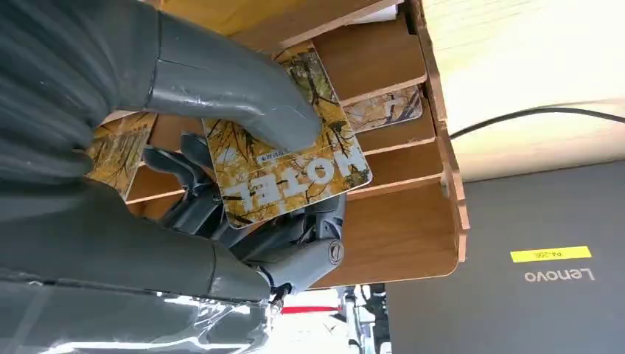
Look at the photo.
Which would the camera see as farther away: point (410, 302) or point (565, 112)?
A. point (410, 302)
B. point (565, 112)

A

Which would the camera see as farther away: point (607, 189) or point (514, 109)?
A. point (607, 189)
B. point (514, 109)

A

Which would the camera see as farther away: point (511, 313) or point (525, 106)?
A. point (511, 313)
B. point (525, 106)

A

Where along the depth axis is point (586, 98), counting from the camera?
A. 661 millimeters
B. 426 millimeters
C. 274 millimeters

C

